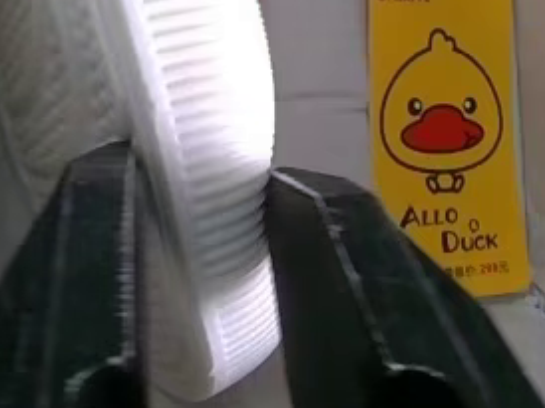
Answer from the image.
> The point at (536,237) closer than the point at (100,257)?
No.
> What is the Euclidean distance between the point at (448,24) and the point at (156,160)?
Roughly 10.6 cm.
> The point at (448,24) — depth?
Roughly 17.8 cm.
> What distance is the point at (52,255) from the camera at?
Roughly 7.1 cm.
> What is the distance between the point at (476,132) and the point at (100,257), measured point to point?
Roughly 12.8 cm.
